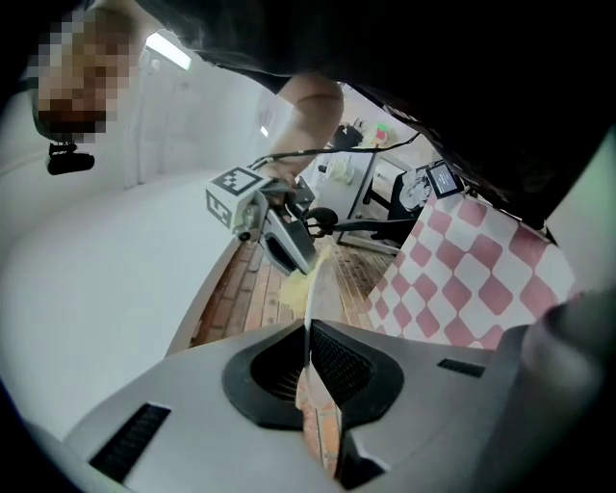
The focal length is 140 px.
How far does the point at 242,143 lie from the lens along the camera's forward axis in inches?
89.75

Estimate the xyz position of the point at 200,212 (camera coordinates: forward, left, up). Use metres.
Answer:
(0.752, 0.634, 0.212)

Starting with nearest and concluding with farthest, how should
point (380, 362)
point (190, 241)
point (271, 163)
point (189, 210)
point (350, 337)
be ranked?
1. point (380, 362)
2. point (350, 337)
3. point (271, 163)
4. point (190, 241)
5. point (189, 210)

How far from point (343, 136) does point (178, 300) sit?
3.109 metres

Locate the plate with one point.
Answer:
(318, 288)

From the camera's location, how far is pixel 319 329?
9.3cm

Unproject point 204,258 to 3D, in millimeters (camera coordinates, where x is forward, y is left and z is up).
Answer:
(465, 368, -40)

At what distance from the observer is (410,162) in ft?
4.741

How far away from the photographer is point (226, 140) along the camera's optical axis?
2179mm

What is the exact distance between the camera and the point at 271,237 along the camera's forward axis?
8.30 inches

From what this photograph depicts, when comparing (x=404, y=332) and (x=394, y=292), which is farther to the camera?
(x=394, y=292)

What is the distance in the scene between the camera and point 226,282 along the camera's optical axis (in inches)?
22.48

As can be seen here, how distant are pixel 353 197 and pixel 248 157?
2.417 metres

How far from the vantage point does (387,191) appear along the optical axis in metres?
1.616

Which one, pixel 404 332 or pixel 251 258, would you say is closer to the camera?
pixel 404 332

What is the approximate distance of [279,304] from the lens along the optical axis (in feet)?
1.854

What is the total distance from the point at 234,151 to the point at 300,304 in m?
3.195

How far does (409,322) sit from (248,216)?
57.8cm
